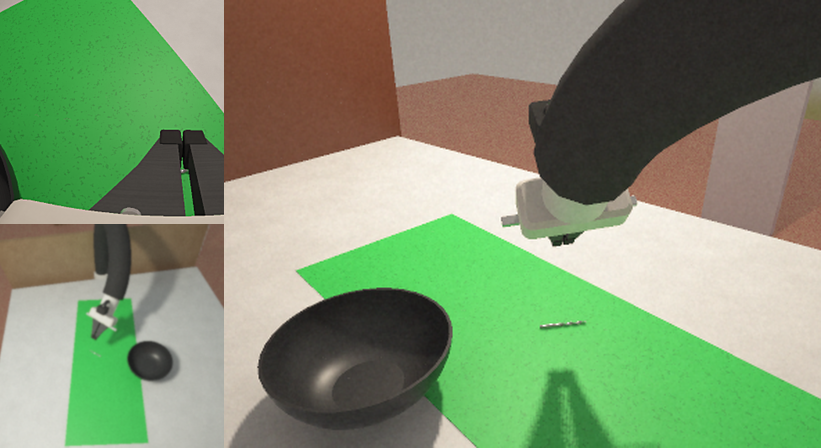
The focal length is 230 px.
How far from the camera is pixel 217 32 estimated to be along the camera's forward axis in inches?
11.21

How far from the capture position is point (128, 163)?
232 mm

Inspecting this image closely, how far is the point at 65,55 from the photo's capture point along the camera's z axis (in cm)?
28.9

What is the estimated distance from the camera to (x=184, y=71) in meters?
0.27

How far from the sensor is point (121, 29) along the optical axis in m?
0.30

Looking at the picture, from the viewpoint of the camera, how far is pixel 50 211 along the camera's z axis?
0.147ft

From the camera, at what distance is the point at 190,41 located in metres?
0.28

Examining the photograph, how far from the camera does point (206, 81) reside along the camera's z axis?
0.848 feet

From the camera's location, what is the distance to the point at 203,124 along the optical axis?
9.38 inches
